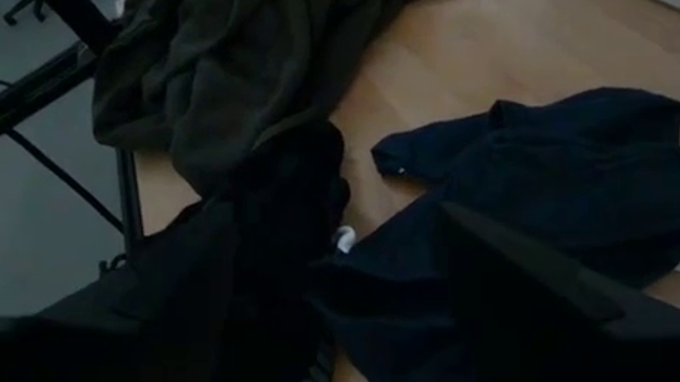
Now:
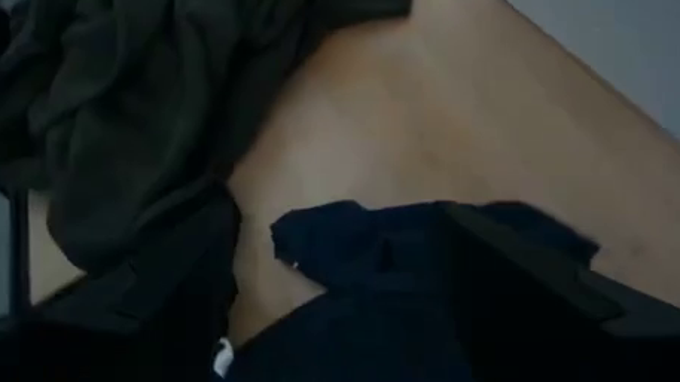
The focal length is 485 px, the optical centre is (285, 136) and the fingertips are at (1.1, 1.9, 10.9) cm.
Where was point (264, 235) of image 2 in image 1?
[365, 158]
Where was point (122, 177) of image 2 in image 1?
[236, 113]
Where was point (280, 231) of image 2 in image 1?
[380, 151]
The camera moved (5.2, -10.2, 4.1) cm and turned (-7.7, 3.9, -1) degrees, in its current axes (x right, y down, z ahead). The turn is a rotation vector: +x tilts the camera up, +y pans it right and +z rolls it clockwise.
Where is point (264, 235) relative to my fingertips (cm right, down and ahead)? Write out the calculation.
In image 1: (365, 158)
Lens distortion: small
Without the rotation = (365, 158) rotated by (7.7, -3.9, 1) degrees = (332, 94)
Shift in y = 94 - 235 = -141 px
Pixels from centre = 94 - 136 = -42 px
Depth = (focal length * move down - pixels from centre * move ahead) / shift = (485 * (-10.2) - (-42) * 4.1) / (-141) = (-4947 - (-172.2)) / (-141) = -4774.8 / (-141) = 33.9 cm
Right of the camera = (x - centre x) * depth / focal length = (264 - 285) * 33.9 / 485 = -1.5 cm
Down from the camera = (y - centre y) * depth / focal length = (235 - 136) * 33.9 / 485 = 6.9 cm
From the fingertips = (right, down, depth) - fingertips = (-1.5, 6.9, 33.9) - (1.1, 1.9, 10.9) = (-2.6, 5.0, 23.0) cm
Between the fingers? no
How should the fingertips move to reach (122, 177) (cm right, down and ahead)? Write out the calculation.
In image 1: (236, 113)
Lens distortion: small
Without the rotation = (236, 113) rotated by (7.7, -3.9, 1) degrees = (202, 45)
Shift in y = 45 - 177 = -132 px
Pixels from centre = 45 - 136 = -91 px
Depth = (focal length * move down - pixels from centre * move ahead) / shift = (485 * (-10.2) - (-91) * 4.1) / (-132) = (-4947 - (-373.1)) / (-132) = -4573.9 / (-132) = 34.7 cm
Right of the camera = (x - centre x) * depth / focal length = (122 - 285) * 34.7 / 485 = -11.7 cm
Down from the camera = (y - centre y) * depth / focal length = (177 - 136) * 34.7 / 485 = 2.9 cm
From the fingertips = (right, down, depth) - fingertips = (-11.7, 2.9, 34.7) - (1.1, 1.9, 10.9) = (-12.8, 1.0, 23.8) cm
Between the fingers? no
